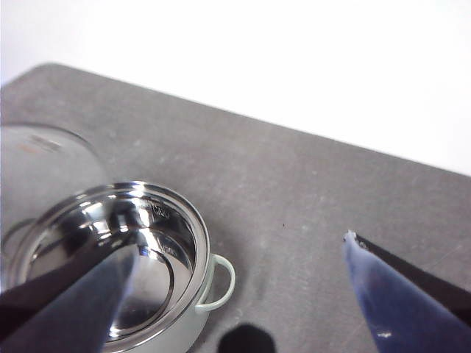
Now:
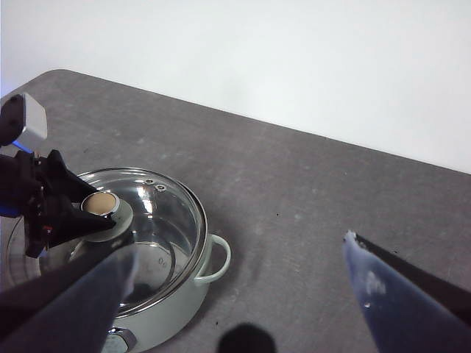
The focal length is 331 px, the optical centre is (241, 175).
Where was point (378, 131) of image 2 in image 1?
[390, 134]
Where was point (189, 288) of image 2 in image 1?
[190, 317]
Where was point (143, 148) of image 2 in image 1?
[140, 151]
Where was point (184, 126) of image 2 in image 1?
[183, 126]
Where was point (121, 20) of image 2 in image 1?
[116, 12]
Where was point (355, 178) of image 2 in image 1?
[366, 185]
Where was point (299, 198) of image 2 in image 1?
[307, 206]
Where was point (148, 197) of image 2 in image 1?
[144, 210]
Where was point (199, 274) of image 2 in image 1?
[201, 301]
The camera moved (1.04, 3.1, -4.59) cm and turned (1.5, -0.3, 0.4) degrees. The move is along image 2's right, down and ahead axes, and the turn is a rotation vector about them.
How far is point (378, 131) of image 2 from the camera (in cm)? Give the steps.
Same point in image 1: (390, 134)
Lens distortion: small
Corrected for the turn = (390, 134) rotated by (-1.5, 0.3, -0.4) degrees = (391, 142)
Parallax in x = 391 − 378 = 13 px
Pixels from centre = 391 − 241 = 150 px
Depth = (focal length × move right − pixels from centre × move ahead) ÷ parallax = (331 × 1.04 − 150 × (-4.59)) ÷ 13 = (344.24 − (-688.5)) ÷ 13 = 1032.74 ÷ 13 = 79.4 cm
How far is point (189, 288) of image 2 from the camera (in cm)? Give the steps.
Same point in image 1: (190, 317)
Lens distortion: small
Corrected for the turn = (190, 317) rotated by (-1.5, 0.3, -0.4) degrees = (192, 328)
Parallax in y = 328 − 288 = 40 px
Pixels from centre = 328 − 175 = 153 px
Depth = (focal length × move down − pixels from centre × move ahead) ÷ parallax = (331 × 3.1 − 153 × (-4.59)) ÷ 40 = (1026.1 − (-702.27)) ÷ 40 = 1728.37 ÷ 40 = 43.2 cm
